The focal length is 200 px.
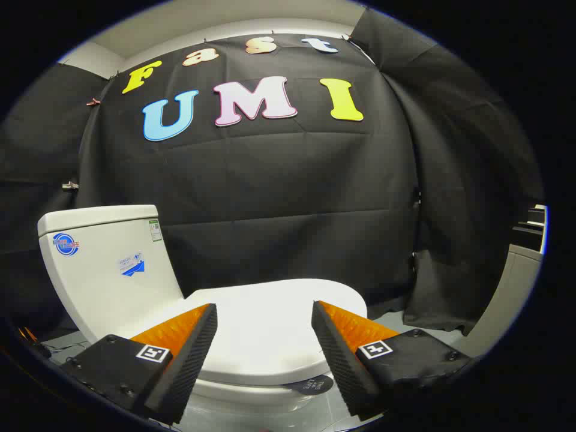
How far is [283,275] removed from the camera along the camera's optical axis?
30.48 inches

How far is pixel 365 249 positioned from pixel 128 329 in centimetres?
87.6

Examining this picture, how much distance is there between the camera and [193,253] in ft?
2.42

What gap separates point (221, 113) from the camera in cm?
72.1

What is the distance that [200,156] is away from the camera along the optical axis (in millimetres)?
725

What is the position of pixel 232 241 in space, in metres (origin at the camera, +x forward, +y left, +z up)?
(0.751, 0.219, -0.116)

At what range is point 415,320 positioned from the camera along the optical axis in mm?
672

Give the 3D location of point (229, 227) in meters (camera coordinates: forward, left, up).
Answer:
(0.747, 0.229, -0.049)

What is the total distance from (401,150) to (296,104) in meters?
0.55

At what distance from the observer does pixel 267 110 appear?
2.413ft

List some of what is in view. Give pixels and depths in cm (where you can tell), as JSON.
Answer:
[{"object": "cistern", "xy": [106, 270], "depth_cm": 25.1}, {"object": "toilet lid", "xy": [265, 330]}, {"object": "small dark round tag", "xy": [313, 384]}]

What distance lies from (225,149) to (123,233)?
55.3 cm

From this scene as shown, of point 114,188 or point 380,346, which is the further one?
point 114,188

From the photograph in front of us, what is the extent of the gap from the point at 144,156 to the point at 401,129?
1.25 m

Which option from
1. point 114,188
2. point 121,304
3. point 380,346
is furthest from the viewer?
point 114,188

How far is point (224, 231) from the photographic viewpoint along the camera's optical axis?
2.449ft

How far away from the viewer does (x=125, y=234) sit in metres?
0.34

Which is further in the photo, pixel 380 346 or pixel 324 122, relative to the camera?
pixel 324 122
